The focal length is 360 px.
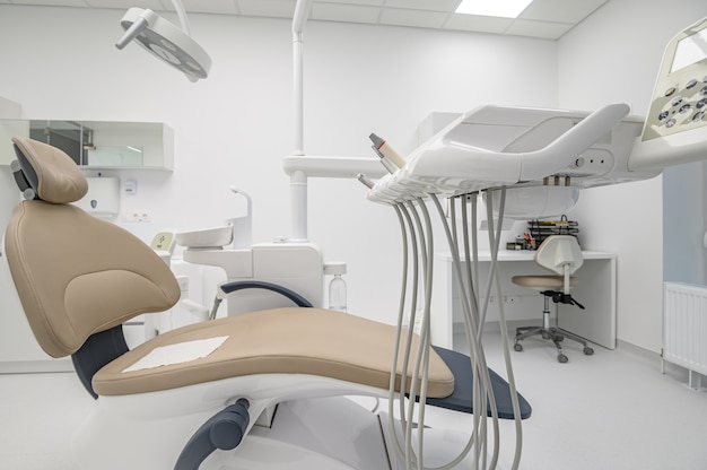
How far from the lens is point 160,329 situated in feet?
7.21

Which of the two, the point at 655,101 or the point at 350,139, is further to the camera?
the point at 350,139

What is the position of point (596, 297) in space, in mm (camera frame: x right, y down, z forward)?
(1909, 492, 2789)

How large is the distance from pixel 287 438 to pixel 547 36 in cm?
391

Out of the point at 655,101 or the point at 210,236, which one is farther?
the point at 210,236

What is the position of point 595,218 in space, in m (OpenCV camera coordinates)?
(2.00, -0.14, 2.94)

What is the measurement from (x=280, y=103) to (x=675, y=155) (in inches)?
112

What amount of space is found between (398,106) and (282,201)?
1.32 meters

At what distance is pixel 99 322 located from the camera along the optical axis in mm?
900

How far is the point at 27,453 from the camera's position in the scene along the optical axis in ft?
4.75

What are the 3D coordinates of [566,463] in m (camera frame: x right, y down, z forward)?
(0.82, 0.88, 1.37)

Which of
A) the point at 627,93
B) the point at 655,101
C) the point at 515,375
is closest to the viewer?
the point at 655,101

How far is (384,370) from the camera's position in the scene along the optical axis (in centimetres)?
79

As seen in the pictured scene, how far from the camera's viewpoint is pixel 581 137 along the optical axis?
53 centimetres

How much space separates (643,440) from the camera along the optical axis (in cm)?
152

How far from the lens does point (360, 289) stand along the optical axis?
3.12 m

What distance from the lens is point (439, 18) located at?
120 inches

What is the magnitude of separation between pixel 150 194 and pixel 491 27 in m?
3.28

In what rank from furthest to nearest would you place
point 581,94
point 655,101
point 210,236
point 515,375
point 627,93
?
point 581,94 > point 627,93 > point 515,375 > point 210,236 > point 655,101

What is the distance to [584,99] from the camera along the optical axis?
121 inches

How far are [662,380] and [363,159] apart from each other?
2272 mm

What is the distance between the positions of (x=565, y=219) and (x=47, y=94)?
4426 mm

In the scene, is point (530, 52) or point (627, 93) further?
point (530, 52)
